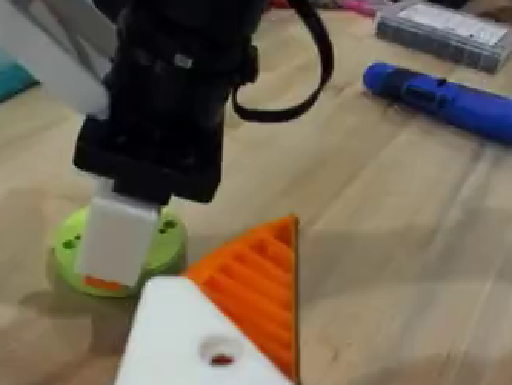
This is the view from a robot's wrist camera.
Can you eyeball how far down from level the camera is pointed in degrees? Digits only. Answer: 36
